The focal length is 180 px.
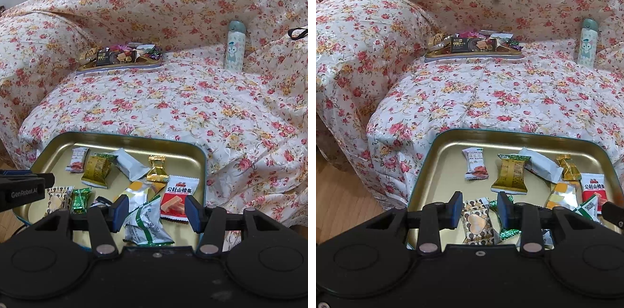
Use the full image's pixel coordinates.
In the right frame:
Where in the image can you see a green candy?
[507, 231]

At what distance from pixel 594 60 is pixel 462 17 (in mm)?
526

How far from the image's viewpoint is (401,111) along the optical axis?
35.5 cm

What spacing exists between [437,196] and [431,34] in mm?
607

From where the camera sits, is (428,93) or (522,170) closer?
(522,170)

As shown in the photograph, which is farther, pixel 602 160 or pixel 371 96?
pixel 371 96

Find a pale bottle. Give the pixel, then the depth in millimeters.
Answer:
[587, 43], 426 millimeters

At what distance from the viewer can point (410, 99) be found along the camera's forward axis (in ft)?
1.260

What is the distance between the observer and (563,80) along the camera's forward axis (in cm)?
41.1

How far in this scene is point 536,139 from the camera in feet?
0.967

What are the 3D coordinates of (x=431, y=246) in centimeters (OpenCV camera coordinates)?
(-1.6, 3.6, 6.1)

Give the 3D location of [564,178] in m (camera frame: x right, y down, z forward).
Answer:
(0.153, 0.041, 0.257)

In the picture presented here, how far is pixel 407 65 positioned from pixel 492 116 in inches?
15.86

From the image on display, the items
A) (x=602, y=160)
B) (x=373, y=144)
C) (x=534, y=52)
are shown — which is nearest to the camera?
(x=602, y=160)

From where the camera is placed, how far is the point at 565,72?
441 mm

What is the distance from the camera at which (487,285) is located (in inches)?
1.69

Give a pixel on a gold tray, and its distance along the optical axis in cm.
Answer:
(446, 151), 31.5 cm

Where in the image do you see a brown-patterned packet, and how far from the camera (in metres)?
[477, 224], 0.209 metres

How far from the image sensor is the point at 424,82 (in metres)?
0.416

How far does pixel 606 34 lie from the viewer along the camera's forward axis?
38.9 centimetres

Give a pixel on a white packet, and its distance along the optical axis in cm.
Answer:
[541, 166], 25.9 cm

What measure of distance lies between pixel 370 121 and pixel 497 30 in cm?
55.8

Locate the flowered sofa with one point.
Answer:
(503, 95)
